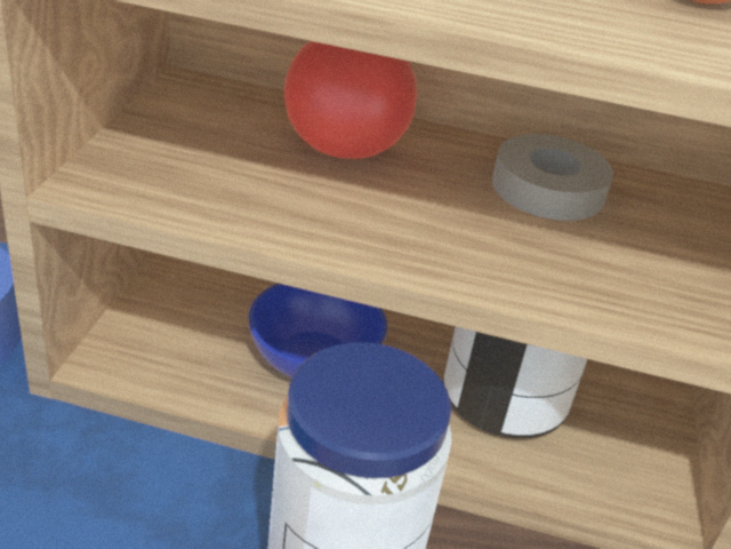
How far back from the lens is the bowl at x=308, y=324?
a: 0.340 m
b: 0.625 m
b
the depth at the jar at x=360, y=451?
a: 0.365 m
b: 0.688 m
a
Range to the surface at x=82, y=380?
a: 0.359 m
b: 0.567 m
b
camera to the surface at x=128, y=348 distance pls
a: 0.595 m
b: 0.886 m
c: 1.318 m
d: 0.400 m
a
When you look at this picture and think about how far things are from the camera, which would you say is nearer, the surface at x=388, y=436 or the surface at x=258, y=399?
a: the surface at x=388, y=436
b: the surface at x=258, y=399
a
